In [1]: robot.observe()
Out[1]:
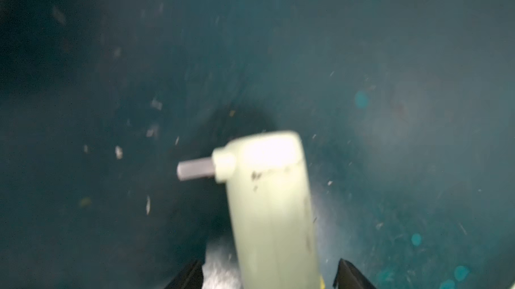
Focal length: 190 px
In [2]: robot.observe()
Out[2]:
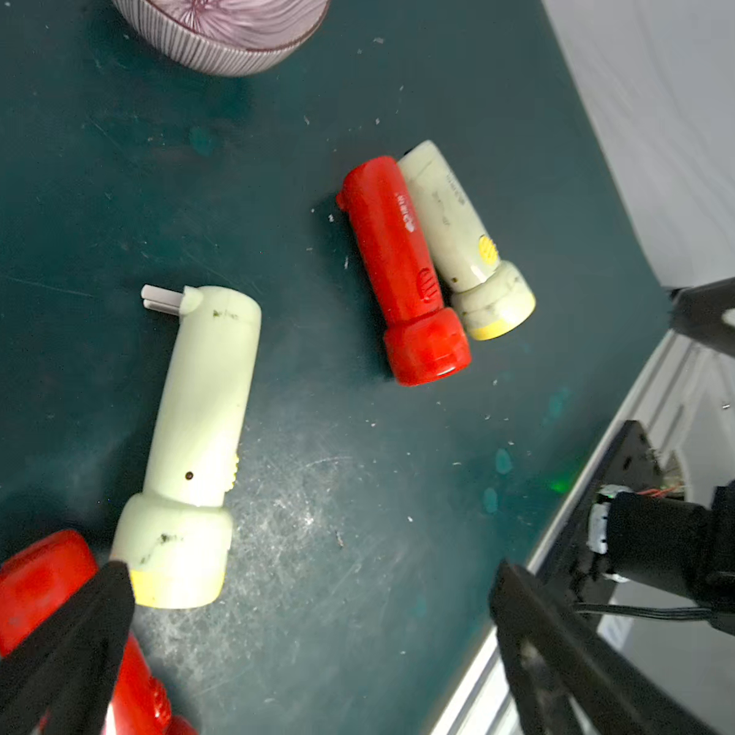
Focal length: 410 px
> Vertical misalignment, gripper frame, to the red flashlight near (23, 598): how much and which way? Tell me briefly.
Shift 0.044 m down to line up.
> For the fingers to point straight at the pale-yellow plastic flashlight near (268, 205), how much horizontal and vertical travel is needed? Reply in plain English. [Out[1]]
0.000 m left and 0.042 m up to line up with the pale-yellow plastic flashlight near (268, 205).
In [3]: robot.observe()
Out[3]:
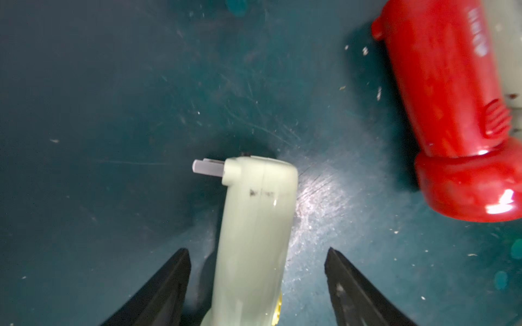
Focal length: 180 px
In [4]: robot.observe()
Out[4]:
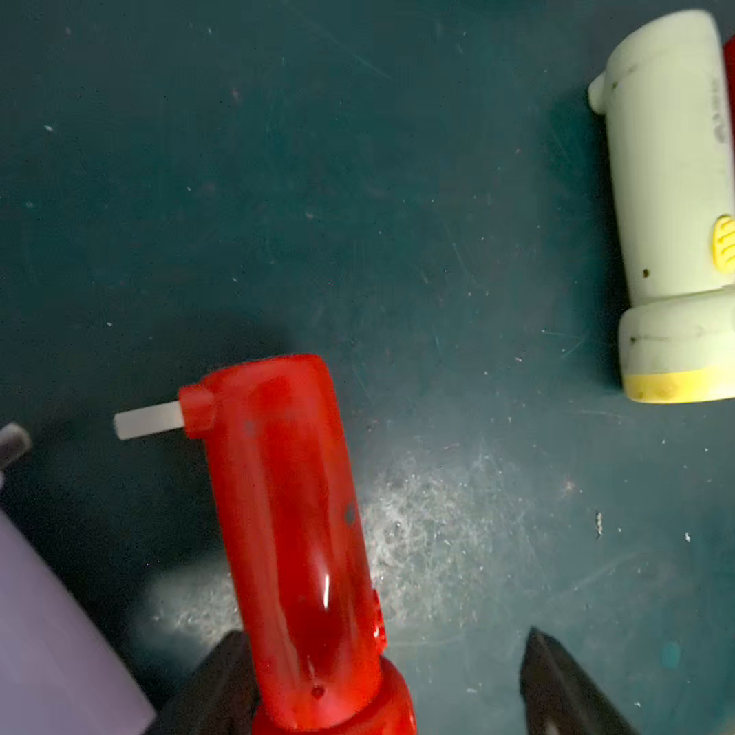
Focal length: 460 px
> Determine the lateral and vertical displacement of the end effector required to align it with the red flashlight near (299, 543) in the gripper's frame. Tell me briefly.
I'd say 0.019 m left and 0.015 m up.
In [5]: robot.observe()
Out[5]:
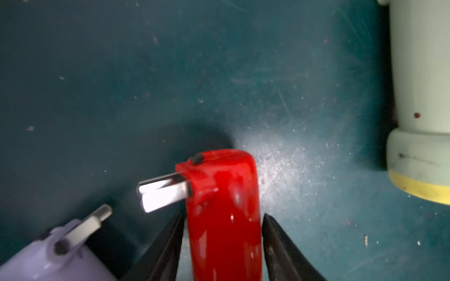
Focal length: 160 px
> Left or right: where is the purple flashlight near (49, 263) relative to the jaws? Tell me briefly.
Left, that's it.
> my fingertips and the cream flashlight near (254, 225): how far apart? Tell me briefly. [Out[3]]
approx 0.022 m
